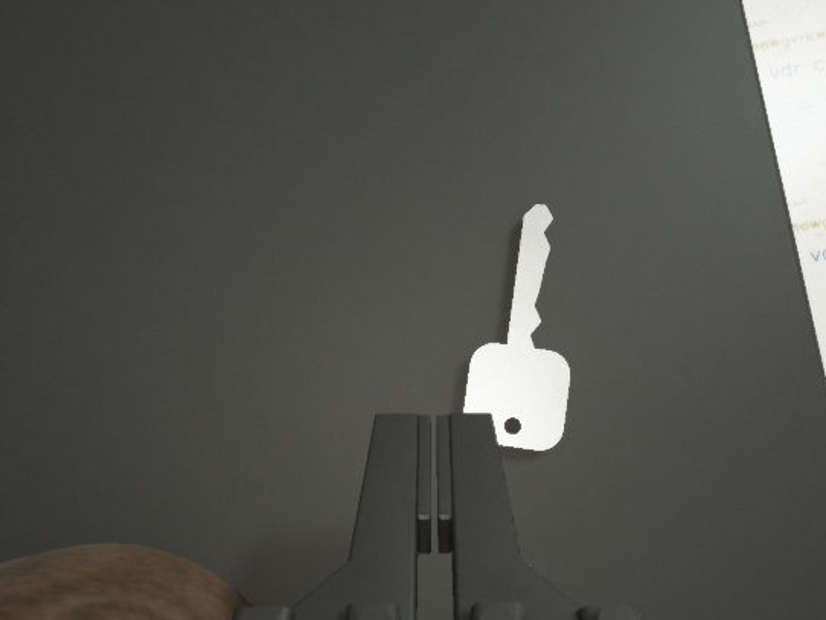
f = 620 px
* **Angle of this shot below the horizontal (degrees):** 81 deg
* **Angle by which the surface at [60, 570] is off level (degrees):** 87 deg
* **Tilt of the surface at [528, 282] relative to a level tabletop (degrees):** 0 deg
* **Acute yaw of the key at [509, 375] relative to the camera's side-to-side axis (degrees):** 82 deg
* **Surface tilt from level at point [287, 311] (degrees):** 0 deg
